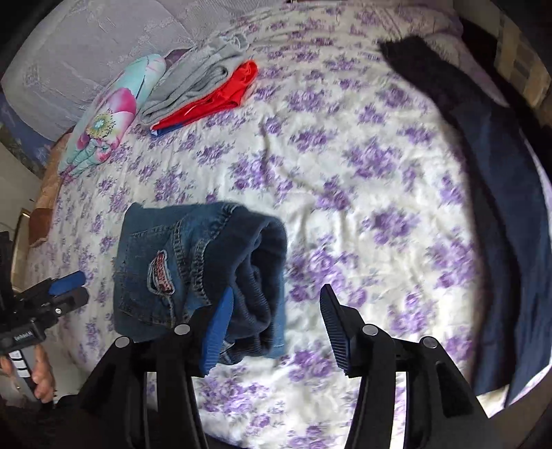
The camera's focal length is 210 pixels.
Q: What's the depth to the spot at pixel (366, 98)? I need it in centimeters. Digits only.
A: 28.0
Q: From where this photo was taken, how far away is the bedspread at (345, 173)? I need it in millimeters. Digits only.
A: 247
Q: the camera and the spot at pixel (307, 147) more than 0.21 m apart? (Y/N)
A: Y
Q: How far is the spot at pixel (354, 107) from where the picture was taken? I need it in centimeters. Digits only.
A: 27.9
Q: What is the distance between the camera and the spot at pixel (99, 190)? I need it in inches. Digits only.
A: 14.7
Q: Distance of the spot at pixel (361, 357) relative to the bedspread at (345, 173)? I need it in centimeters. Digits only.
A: 22.6
